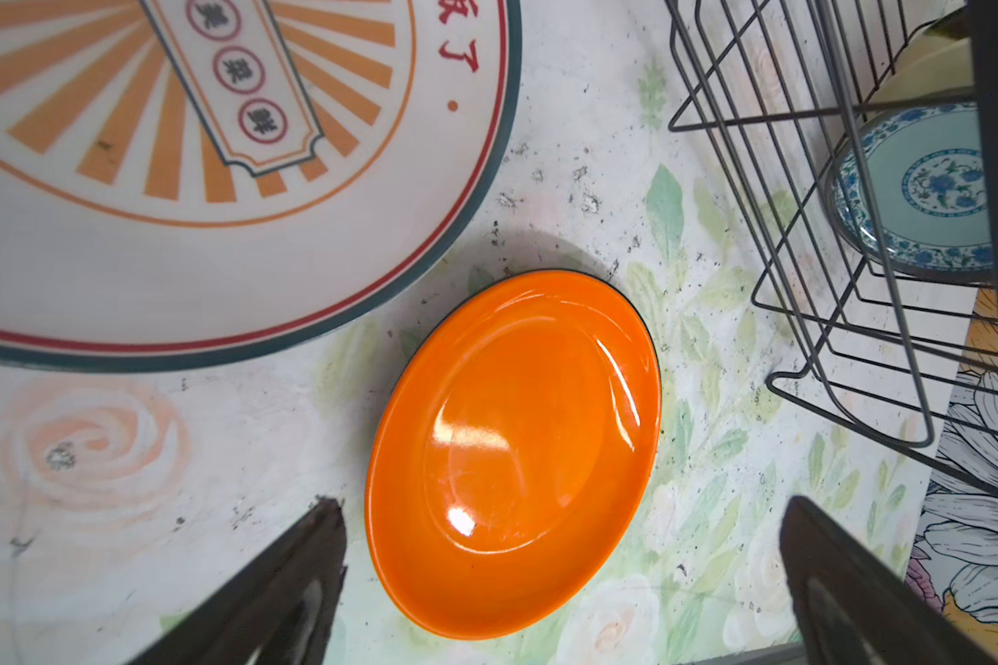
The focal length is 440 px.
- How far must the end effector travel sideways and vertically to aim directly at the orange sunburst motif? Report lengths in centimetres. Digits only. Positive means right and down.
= [-9.6, -7.4]
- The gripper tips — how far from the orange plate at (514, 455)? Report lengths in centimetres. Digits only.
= 11.9
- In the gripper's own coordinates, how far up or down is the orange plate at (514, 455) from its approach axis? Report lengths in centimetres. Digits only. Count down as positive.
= 7.6
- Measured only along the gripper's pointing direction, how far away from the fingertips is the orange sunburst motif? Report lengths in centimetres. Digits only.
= 6.2
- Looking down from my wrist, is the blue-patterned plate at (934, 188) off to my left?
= no
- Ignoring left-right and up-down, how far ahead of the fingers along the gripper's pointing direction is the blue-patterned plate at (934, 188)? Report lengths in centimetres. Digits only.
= 23.8
